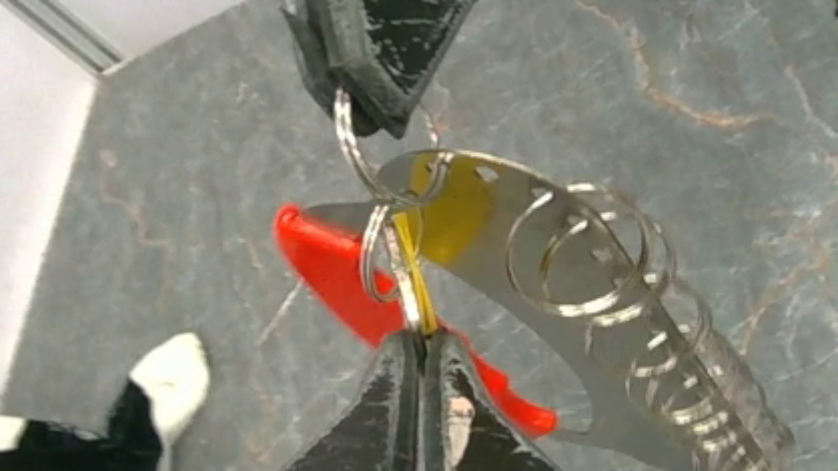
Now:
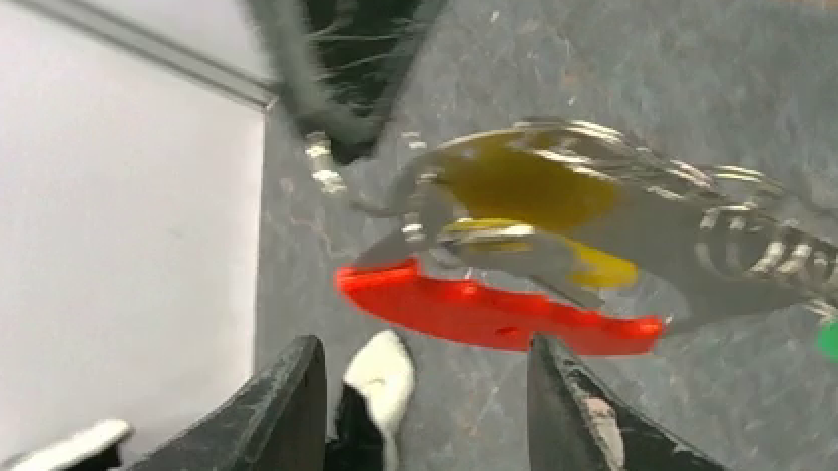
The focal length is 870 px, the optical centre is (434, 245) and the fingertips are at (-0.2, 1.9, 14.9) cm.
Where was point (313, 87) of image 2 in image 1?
[362, 36]
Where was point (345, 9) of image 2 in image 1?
out of view
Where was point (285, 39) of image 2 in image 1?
out of view
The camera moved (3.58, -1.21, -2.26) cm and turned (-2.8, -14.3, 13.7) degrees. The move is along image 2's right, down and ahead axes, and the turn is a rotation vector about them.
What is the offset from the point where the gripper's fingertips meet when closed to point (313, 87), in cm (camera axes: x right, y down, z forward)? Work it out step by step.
In image 1: (362, 36)
Lens distortion: small
Without the rotation = (362, 36) rotated by (2.8, 14.3, -13.7) degrees = (525, -13)
Parallax in x = 525 - 313 = 212 px
Pixels from centre = 525 - 434 = 91 px
Depth = (focal length * move right - pixels from centre * move ahead) / parallax = (870 * 3.58 - 91 * (-2.26)) / 212 = (3114.6 - (-205.66)) / 212 = 3320.26 / 212 = 15.7 cm
Right of the camera = (x - centre x) * depth / focal length = (313 - 434) * 15.7 / 870 = -2.2 cm
Down from the camera = (y - centre y) * depth / focal length = (87 - 245) * 15.7 / 870 = -2.9 cm
Offset = (right, down, depth) - fingertips = (-2.2, -2.9, 15.7) - (-0.2, 1.9, 14.9) = (-2.0, -4.8, 0.8) cm
Between the fingers? no
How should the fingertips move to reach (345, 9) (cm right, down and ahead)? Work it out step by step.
In image 1: out of view, so can't triangulate
Estimated depth ~ 15.7 cm
Right of the camera = (x - centre x) * depth / focal length = (345 - 434) * 15.7 / 870 = -1.6 cm
Down from the camera = (y - centre y) * depth / focal length = (9 - 245) * 15.7 / 870 = -4.3 cm
Offset = (right, down, depth) - fingertips = (-1.6, -4.3, 15.7) - (-0.2, 1.9, 14.9) = (-1.4, -6.2, 0.8) cm
Between the fingers? no
